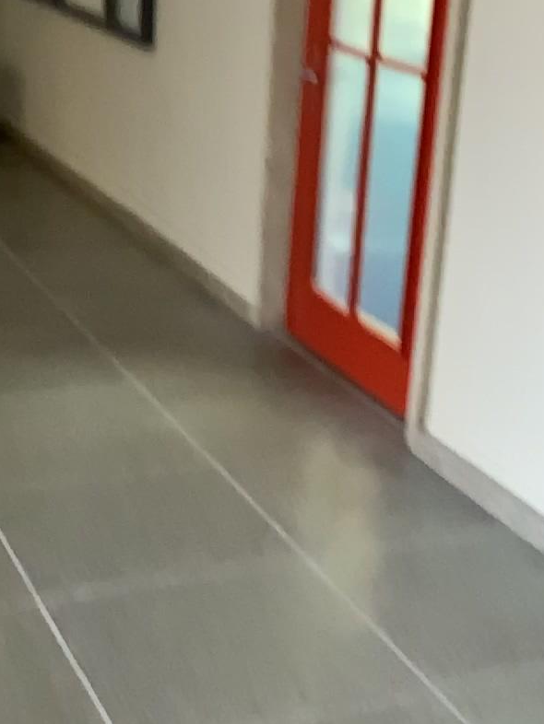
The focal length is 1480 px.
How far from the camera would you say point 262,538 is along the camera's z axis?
12.9 feet

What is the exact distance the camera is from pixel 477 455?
13.9 feet

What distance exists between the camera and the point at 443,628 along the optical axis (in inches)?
138

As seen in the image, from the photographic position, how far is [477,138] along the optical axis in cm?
413

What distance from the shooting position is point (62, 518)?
13.1 feet

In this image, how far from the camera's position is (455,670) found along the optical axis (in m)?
3.32

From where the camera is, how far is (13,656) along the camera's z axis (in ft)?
10.8
